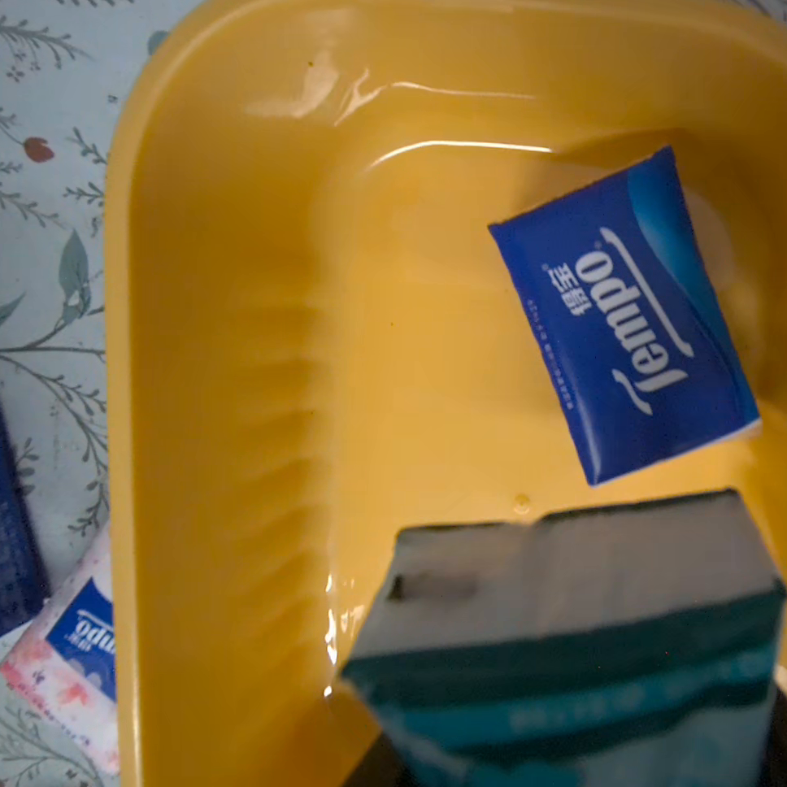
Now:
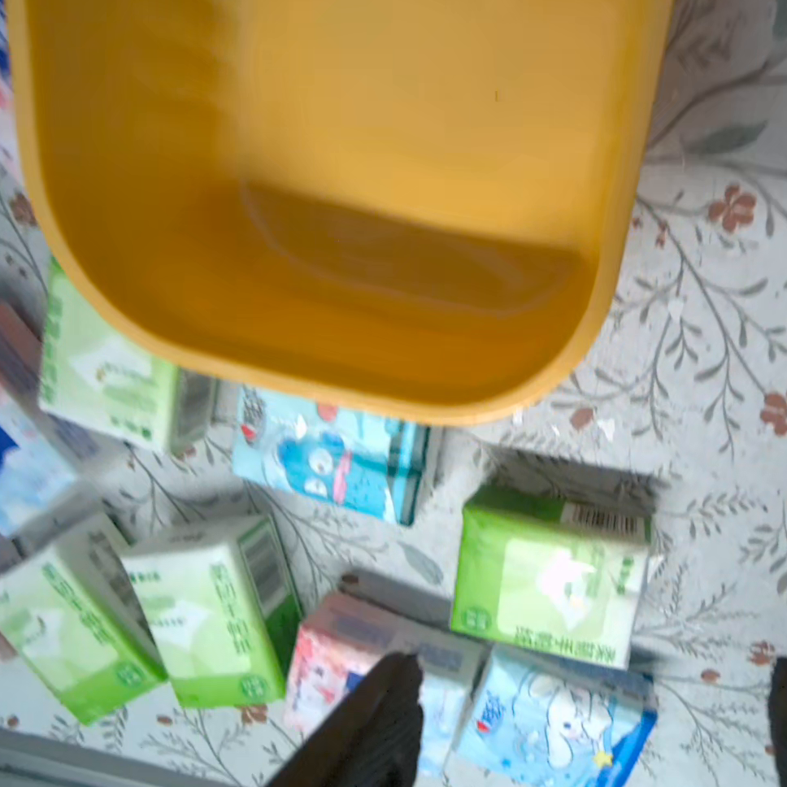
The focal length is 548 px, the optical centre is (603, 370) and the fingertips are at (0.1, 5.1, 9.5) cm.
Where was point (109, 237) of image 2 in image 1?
out of view
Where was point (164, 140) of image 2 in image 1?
[260, 727]
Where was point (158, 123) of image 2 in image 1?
[255, 717]
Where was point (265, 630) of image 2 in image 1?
out of view
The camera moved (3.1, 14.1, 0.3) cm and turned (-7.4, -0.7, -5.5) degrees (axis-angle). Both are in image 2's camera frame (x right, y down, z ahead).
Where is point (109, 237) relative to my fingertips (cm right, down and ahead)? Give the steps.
Match in image 1: out of view, so can't triangulate
Depth ≈ 16.3 cm
Right of the camera ≈ -14.7 cm
Down from the camera ≈ -3.7 cm
Offset = (right, down, depth) − fingertips = (-14.7, -3.7, 16.3) − (0.1, 5.1, 9.5) = (-14.8, -8.8, 6.8) cm
Between the fingers? no
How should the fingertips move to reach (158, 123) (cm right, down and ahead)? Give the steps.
Match in image 1: (255, 717)
Lens distortion: small, but non-square pixels can throw off triangulation
Depth ≈ 17.4 cm
Right of the camera ≈ -14.1 cm
Down from the camera ≈ -7.3 cm
Offset = (right, down, depth) − fingertips = (-14.1, -7.3, 17.4) − (0.1, 5.1, 9.5) = (-14.2, -12.4, 7.9) cm
Between the fingers? no
